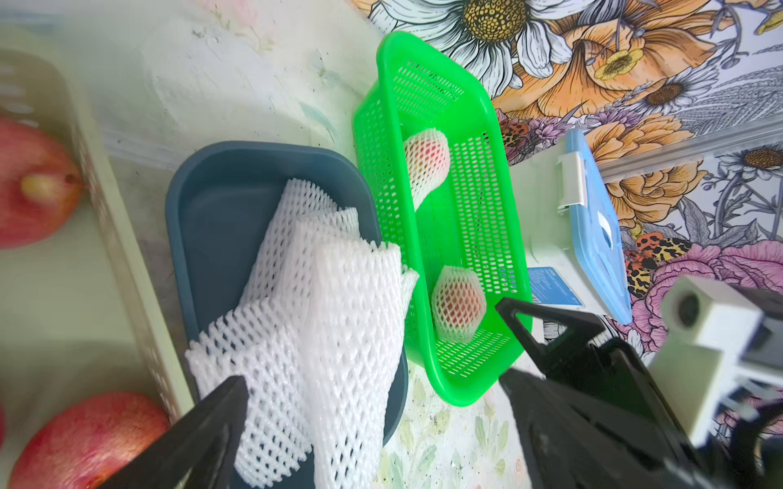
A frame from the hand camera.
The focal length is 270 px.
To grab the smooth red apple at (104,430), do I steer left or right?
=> left
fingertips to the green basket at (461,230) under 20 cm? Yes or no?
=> No
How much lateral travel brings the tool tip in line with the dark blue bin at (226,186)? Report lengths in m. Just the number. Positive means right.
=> -0.133
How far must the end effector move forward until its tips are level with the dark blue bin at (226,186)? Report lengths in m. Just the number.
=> 0.164
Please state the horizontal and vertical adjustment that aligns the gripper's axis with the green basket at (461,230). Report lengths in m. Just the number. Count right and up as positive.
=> 0.135, -0.118
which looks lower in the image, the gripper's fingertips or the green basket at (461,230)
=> The gripper's fingertips
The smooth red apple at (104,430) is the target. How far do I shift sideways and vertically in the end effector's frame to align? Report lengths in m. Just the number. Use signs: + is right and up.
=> -0.137, -0.053
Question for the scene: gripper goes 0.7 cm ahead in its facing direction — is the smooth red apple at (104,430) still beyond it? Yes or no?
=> Yes
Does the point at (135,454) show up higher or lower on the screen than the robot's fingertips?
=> Lower
